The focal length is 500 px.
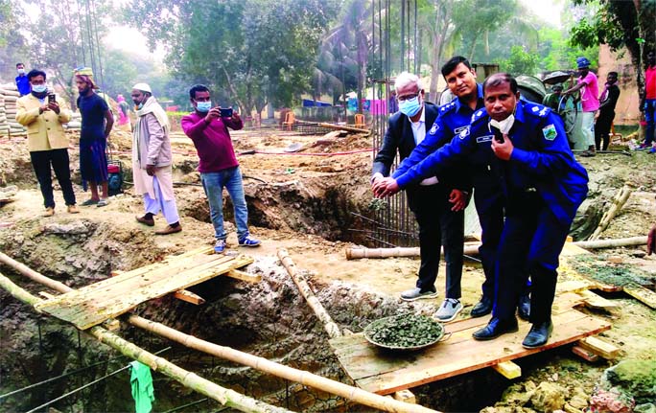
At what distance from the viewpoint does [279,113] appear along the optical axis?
2908cm

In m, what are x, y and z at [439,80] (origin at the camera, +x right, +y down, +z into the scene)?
(8.65, -9.73, 38.56)

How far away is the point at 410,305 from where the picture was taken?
4039mm

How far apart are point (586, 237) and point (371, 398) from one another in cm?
549

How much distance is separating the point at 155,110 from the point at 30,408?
3851mm

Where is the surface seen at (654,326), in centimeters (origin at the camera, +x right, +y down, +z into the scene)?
(228, 84, 347)

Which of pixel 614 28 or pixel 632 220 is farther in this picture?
pixel 614 28

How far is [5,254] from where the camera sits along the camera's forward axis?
20.2 feet

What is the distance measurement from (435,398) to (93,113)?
570 cm

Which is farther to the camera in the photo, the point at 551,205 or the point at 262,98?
the point at 262,98

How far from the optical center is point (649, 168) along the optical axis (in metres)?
8.16

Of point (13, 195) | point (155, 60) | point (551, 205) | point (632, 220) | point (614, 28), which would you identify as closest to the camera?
point (551, 205)

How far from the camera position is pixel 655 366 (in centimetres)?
273

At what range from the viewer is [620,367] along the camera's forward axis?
273 cm

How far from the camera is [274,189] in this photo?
8.71 meters

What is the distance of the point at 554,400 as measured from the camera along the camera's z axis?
8.95 feet

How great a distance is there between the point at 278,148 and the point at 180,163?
463cm

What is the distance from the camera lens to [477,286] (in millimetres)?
4371

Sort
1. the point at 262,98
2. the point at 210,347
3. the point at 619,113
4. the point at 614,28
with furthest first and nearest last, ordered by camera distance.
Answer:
the point at 262,98, the point at 619,113, the point at 614,28, the point at 210,347

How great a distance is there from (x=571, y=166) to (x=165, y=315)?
4.11 meters

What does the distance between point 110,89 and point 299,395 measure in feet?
134

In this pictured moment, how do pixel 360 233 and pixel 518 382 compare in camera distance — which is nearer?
pixel 518 382

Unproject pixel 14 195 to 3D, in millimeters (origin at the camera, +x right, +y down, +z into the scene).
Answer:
(-5251, -177, 8352)
